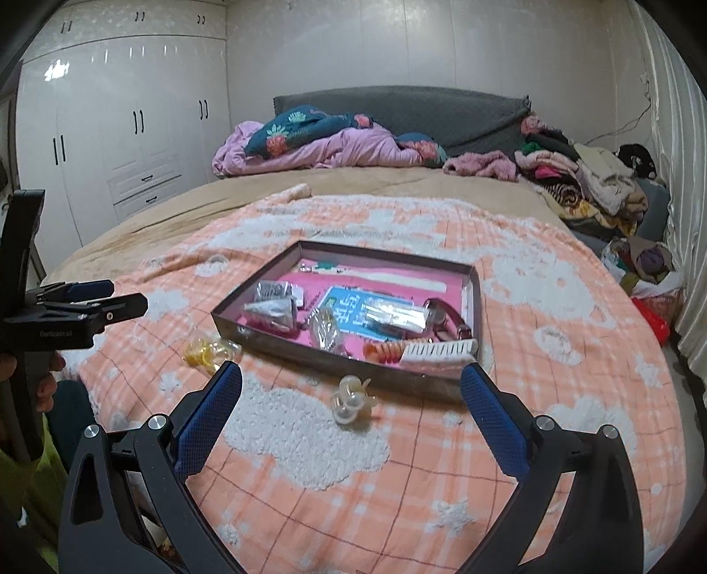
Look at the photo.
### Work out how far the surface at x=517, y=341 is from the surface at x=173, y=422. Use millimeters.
~343 millimetres.

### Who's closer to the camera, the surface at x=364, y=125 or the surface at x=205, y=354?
The surface at x=205, y=354.

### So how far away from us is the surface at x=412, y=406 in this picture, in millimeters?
~237 millimetres.

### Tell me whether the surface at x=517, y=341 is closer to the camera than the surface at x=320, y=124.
Yep.

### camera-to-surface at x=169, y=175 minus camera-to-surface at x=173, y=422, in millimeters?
~1863 millimetres.

